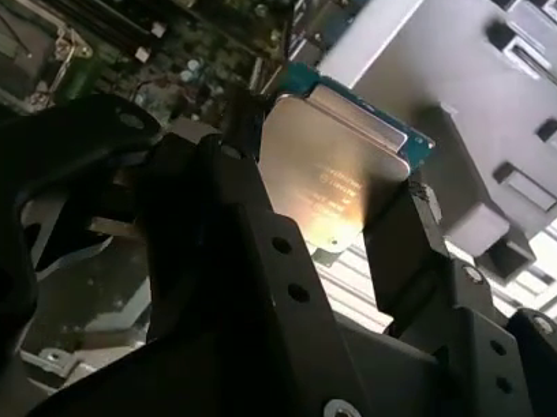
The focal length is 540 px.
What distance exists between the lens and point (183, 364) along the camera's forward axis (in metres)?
0.073

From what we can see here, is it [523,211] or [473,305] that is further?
[523,211]

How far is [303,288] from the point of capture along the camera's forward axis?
0.081 metres

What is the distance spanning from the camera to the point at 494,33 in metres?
0.363

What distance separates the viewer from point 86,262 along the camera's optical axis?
0.405 meters

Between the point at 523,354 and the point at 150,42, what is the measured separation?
31.1cm

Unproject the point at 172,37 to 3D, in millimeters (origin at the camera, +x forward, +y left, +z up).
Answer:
(358, 70, 114)

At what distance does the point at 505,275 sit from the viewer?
44.3cm

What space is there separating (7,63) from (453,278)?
14.22 inches

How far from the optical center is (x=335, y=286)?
0.512m

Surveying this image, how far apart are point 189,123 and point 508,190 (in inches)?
14.49

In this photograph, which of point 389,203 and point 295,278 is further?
point 389,203

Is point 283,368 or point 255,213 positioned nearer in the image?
point 283,368

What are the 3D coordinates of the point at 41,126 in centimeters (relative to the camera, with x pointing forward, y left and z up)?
(9.3, 4.0, 1.4)

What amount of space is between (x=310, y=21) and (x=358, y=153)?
0.139 metres

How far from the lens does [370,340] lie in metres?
0.088

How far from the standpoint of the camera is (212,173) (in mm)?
108

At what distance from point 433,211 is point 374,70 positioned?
263 mm

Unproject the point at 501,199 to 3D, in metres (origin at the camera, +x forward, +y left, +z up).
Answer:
(0.439, -0.186, 0.007)

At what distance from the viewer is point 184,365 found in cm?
7.3

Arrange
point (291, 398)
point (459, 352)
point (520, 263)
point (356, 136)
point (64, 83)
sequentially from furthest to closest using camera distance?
point (520, 263) > point (64, 83) > point (356, 136) > point (459, 352) > point (291, 398)

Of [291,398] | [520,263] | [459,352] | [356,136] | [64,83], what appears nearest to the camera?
[291,398]
